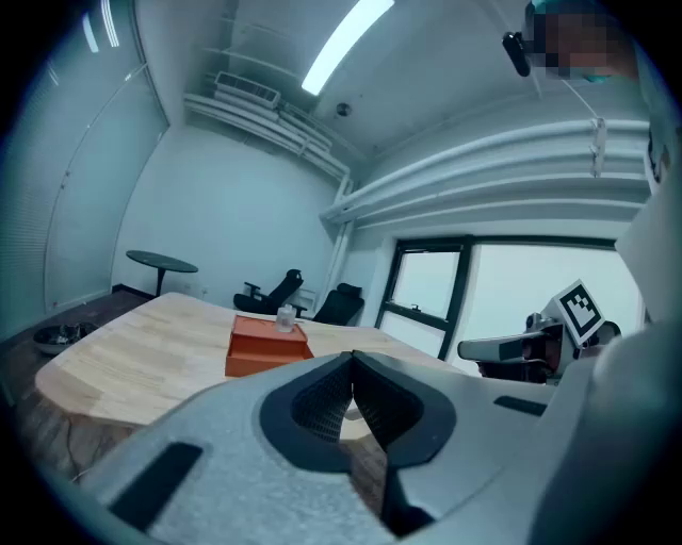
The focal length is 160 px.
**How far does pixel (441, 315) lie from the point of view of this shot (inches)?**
56.7 inches

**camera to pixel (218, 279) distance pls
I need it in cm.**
187.0 centimeters

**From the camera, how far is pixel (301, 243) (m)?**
2.457 meters

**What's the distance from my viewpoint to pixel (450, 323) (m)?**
1.271 meters

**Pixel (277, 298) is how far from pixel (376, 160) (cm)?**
267.5 centimeters

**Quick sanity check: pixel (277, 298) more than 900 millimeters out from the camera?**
yes

